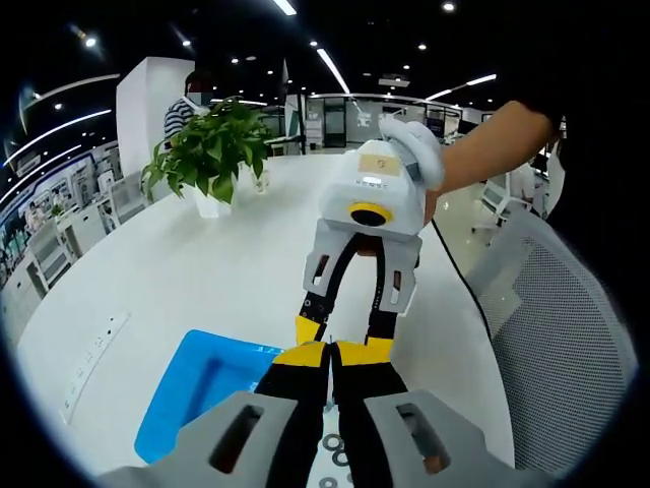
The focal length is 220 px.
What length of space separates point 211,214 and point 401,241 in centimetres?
58.2

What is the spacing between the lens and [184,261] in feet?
1.265

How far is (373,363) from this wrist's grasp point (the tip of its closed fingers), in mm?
40

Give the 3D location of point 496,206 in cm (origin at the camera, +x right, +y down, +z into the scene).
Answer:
(161.4, -36.5, 158.6)

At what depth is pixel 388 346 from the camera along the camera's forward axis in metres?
0.154

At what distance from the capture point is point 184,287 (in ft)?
1.045

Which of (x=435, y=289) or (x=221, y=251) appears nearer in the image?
(x=435, y=289)

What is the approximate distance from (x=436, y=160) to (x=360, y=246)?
100mm

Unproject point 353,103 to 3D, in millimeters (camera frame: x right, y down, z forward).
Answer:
(706, -4013, 5108)

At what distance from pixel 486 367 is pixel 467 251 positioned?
2.099 meters

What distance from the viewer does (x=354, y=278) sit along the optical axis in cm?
34.6

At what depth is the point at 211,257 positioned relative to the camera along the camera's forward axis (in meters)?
0.401

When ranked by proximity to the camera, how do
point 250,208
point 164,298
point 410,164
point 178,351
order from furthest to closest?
point 250,208
point 164,298
point 178,351
point 410,164

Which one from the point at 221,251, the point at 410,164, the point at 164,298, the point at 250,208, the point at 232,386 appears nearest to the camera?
the point at 410,164

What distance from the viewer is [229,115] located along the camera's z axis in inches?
18.38

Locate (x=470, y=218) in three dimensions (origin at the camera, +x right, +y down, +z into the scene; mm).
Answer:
(2018, -380, 2560)

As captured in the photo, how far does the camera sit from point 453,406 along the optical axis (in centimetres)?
14.9

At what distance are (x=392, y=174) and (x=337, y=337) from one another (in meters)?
0.205

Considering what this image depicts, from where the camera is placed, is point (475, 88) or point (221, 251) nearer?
point (221, 251)

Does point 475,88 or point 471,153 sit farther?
point 475,88

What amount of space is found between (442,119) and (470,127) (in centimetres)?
136.2

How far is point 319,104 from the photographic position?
17.209 ft

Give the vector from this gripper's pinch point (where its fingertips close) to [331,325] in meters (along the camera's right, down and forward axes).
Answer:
(0.000, 0.046, 0.148)

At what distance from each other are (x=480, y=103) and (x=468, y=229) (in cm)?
501.3

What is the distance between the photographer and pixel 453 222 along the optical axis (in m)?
2.465

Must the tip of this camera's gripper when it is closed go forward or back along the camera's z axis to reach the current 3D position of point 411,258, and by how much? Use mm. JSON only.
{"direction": "forward", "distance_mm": 50}

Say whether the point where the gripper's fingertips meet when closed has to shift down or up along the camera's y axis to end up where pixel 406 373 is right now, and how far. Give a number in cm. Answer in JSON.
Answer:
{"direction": "down", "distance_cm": 8.5}
